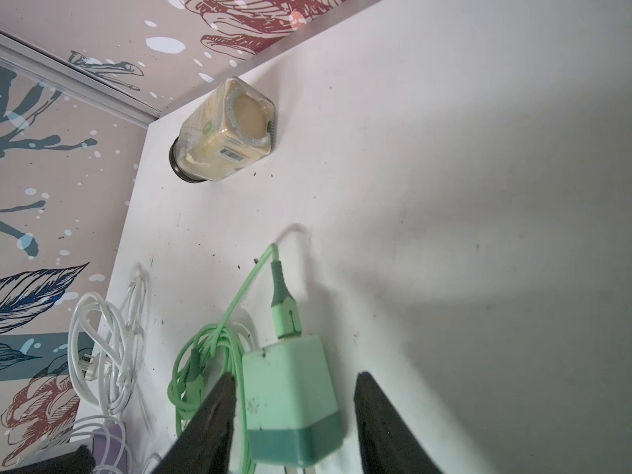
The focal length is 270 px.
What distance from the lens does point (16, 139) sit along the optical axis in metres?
0.426

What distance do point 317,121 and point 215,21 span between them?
0.200m

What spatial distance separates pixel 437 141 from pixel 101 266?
67.9 centimetres

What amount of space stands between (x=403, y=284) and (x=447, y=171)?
4.7 centimetres

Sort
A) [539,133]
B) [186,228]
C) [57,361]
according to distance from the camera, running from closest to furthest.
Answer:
[539,133] → [186,228] → [57,361]

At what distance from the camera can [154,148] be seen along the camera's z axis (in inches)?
17.71

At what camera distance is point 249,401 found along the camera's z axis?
0.124 m

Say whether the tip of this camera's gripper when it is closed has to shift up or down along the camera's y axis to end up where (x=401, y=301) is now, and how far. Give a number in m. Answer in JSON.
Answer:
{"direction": "up", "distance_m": 0.024}

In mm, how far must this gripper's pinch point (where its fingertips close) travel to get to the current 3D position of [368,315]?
46

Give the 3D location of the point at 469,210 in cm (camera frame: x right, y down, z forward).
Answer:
(5.7, -1.0, 10.5)

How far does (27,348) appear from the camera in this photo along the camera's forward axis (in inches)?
18.84

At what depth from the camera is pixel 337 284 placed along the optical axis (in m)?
0.139

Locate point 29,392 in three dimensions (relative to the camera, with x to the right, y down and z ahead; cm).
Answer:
(-57.4, 29.1, 49.1)

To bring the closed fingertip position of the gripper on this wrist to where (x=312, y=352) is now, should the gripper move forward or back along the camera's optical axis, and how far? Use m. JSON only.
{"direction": "forward", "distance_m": 0.030}

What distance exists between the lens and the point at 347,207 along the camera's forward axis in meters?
0.143

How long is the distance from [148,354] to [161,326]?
1.74 inches

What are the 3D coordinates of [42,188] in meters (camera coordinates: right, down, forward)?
(-0.516, -0.085, 0.459)

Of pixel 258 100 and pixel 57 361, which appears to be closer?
pixel 258 100

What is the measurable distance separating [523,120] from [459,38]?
0.159 feet

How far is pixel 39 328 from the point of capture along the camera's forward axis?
0.487m

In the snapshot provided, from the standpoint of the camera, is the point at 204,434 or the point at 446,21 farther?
the point at 446,21

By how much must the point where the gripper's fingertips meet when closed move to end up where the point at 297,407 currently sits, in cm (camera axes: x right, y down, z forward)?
(0.0, 1.6, 1.5)

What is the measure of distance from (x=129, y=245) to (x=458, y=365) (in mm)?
518

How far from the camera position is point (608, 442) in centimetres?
7.5

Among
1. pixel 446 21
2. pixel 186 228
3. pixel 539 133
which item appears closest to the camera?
pixel 539 133

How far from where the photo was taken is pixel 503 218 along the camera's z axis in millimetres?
97

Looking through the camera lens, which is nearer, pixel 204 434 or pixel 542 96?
pixel 204 434
